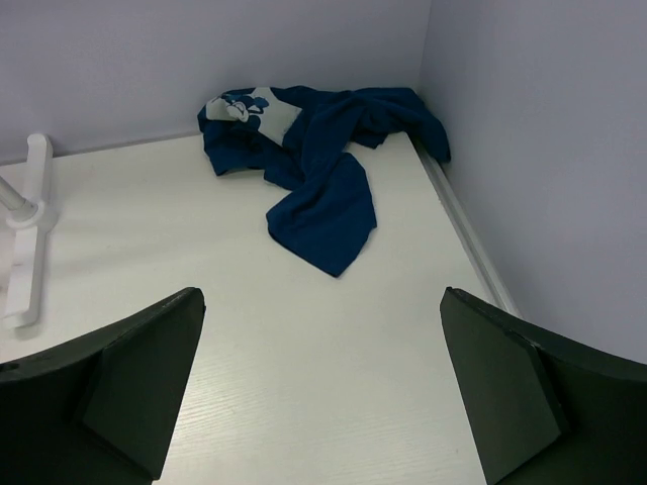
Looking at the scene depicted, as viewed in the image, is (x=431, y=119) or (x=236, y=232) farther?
(x=431, y=119)

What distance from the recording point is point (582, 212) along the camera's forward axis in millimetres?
387

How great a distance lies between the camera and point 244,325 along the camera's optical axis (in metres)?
0.480

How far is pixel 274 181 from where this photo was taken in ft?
2.004

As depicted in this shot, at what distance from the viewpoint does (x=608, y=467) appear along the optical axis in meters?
0.064

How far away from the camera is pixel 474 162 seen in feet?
1.875

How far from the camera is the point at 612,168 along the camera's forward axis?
1.135 ft

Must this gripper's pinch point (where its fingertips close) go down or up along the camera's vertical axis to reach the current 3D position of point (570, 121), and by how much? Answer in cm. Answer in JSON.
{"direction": "up", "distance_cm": 13.7}

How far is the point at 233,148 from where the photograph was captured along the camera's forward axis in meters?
0.643

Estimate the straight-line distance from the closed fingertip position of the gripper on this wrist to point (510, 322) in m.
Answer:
0.068

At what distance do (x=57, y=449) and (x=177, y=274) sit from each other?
0.477 m

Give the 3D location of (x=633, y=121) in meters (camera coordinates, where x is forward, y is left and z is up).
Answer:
(0.319, -0.254, 0.097)

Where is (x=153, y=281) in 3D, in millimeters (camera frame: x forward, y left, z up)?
(521, 219, -53)

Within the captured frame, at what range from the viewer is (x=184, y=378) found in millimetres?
131

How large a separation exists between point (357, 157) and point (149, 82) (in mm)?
357

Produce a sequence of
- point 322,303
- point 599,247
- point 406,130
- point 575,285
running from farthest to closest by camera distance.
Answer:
point 406,130
point 322,303
point 575,285
point 599,247

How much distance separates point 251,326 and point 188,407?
0.110m

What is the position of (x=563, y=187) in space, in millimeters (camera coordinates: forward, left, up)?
(407, -251, 55)

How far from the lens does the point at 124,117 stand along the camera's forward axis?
677 millimetres

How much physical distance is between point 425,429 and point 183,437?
0.249 m

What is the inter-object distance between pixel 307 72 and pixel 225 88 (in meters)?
0.141

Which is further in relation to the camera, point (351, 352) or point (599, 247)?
point (351, 352)

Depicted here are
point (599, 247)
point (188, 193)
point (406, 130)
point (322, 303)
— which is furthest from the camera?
point (406, 130)

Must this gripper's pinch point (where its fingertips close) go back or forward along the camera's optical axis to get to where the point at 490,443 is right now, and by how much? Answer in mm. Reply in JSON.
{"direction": "back", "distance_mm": 45}

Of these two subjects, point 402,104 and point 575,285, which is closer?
point 575,285

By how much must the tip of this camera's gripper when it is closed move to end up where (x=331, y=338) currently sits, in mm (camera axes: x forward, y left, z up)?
(317, -13, -94)

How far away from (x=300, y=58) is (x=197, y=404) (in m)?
0.538
